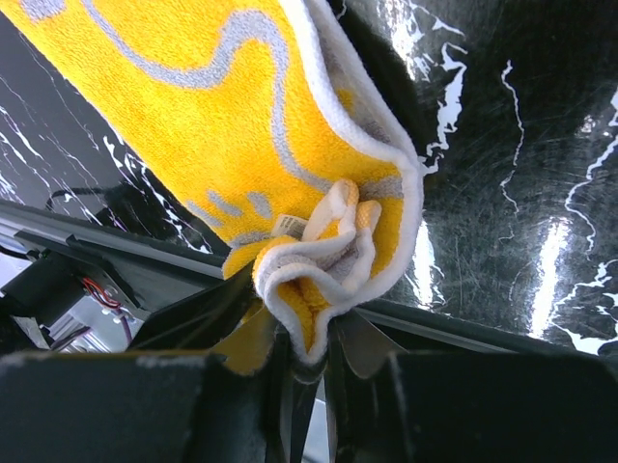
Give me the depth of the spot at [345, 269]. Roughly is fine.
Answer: around 4 in
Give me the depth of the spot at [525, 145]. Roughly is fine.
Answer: around 4 in
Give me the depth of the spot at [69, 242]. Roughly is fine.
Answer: around 15 in
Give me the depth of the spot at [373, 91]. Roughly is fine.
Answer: around 4 in
